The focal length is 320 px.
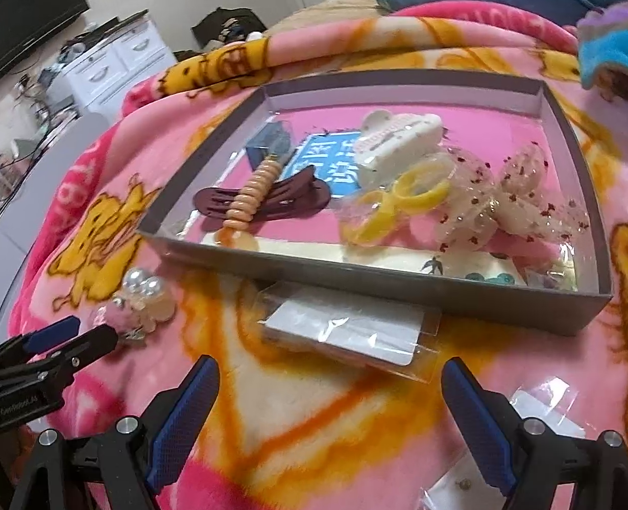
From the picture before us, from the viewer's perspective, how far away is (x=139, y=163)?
0.401 metres

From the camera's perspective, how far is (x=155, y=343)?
7.70 inches

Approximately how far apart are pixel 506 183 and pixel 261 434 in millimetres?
191

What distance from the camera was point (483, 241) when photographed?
0.136m

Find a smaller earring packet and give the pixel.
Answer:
[466, 499]

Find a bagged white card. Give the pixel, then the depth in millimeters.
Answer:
[348,330], 136 millimeters

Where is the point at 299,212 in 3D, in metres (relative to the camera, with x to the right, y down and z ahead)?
(-0.010, -0.030, 0.221)

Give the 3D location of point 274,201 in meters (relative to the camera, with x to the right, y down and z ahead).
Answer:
(-0.028, -0.038, 0.220)

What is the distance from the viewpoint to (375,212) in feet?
0.573

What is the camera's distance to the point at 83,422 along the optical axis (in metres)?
0.157

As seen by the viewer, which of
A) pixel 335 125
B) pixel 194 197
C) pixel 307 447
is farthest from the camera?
pixel 335 125

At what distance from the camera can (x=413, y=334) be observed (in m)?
0.129

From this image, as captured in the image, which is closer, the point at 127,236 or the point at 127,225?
the point at 127,236

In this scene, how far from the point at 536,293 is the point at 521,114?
8.70 inches

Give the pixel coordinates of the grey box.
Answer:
[384,294]

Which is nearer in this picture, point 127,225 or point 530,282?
point 530,282

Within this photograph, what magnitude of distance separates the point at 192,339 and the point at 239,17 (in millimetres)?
2311

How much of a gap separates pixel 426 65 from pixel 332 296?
0.347 meters

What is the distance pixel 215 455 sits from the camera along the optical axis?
0.136 metres

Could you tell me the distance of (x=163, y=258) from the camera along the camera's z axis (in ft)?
0.798
